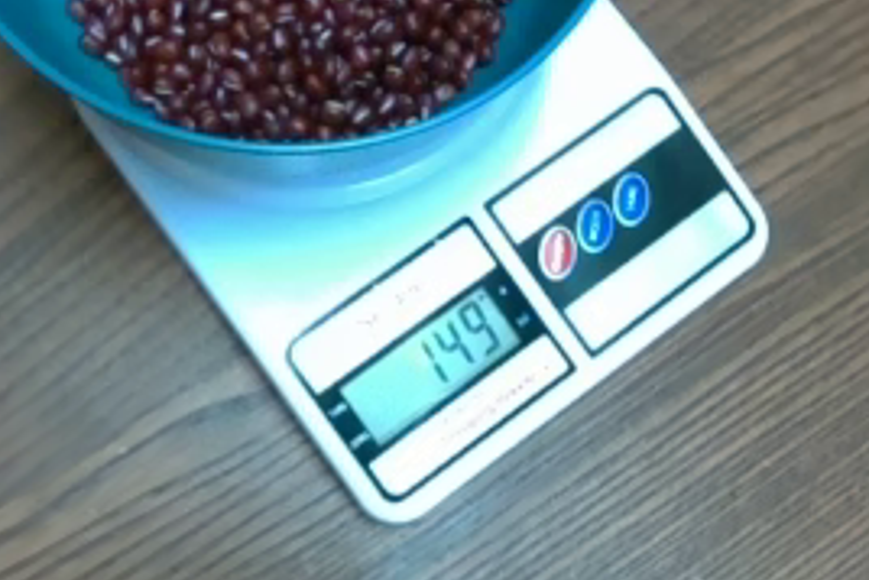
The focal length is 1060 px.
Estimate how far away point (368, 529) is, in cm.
31.1
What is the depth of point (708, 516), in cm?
32.0
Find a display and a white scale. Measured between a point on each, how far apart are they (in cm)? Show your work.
Display: pixel (449, 351), depth ≈ 30.5 cm
White scale: pixel (442, 283), depth ≈ 30.5 cm
Offset in the image plane ≈ 2.0 cm
Depth offset = 30.5 − 30.5 = 0.0 cm
Total distance = √(offset in the image plane² + depth offset²) = √(2.0² + 0.0²) = 2.0 cm
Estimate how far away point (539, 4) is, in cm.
27.6
